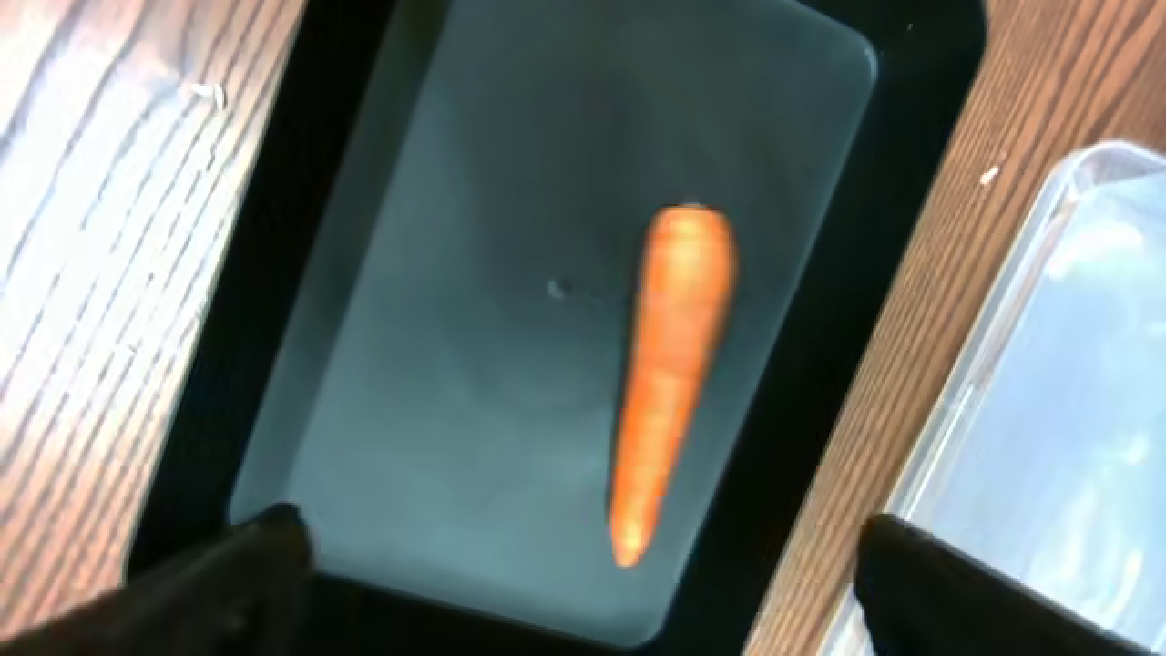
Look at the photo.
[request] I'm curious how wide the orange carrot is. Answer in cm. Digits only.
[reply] 2.7
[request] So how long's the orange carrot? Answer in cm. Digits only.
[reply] 13.1
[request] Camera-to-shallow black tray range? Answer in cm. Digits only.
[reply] 20.3
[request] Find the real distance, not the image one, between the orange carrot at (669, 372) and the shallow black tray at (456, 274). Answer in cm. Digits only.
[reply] 8.2
